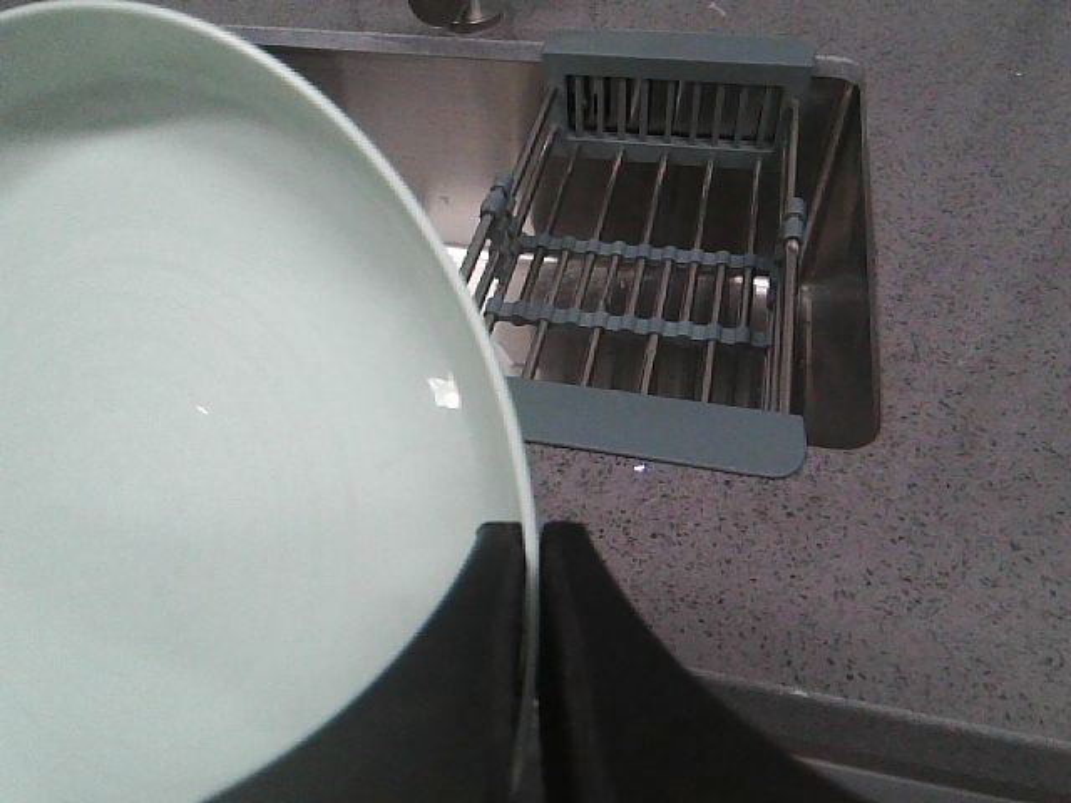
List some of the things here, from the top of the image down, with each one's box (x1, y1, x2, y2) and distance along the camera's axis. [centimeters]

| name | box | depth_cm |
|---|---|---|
| stainless steel sink | [239, 28, 879, 448] | 68.0 |
| gray dish drying rack | [460, 32, 815, 477] | 56.3 |

